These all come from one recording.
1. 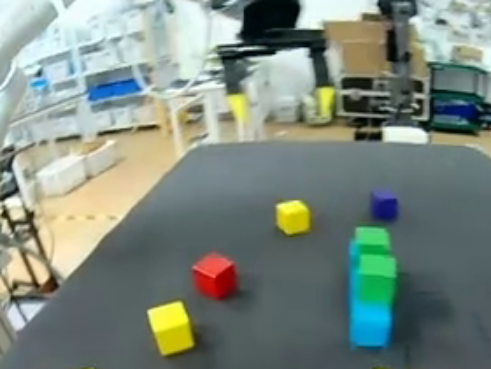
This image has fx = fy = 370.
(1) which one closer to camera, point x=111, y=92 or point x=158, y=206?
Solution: point x=158, y=206
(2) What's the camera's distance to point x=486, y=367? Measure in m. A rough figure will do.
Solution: 0.2 metres
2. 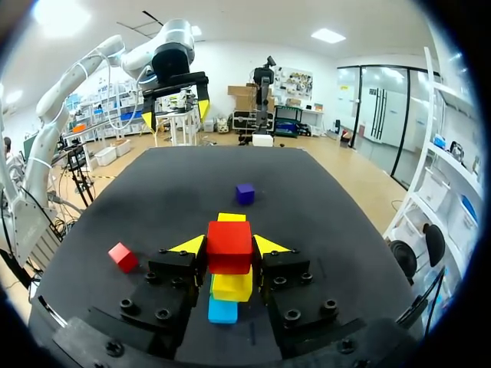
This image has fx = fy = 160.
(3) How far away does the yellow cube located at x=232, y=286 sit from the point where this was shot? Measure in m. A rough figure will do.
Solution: 0.1 metres
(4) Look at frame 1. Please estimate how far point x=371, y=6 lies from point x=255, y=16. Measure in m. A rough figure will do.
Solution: 4.2 metres
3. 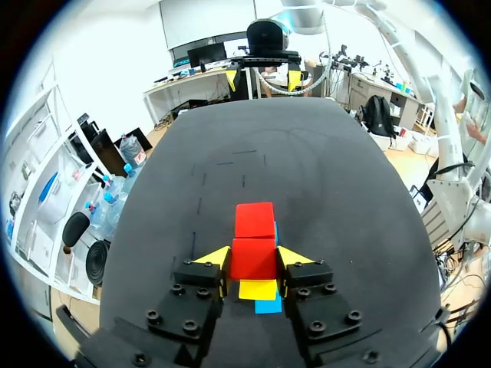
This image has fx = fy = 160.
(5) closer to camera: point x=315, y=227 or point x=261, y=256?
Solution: point x=261, y=256
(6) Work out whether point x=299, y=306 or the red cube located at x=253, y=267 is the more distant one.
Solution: the red cube located at x=253, y=267
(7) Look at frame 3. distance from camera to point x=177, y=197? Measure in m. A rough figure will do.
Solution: 0.3 metres
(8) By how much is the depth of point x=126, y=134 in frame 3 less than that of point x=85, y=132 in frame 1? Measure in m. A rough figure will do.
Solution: 2.7 metres
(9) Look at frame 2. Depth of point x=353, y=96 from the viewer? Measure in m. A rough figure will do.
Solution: 3.0 metres
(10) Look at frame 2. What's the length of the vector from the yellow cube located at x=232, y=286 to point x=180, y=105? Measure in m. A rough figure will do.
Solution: 2.2 metres
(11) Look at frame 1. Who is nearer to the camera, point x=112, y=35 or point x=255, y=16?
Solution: point x=255, y=16
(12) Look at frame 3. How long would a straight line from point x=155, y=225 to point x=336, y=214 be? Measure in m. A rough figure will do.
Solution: 0.3 metres
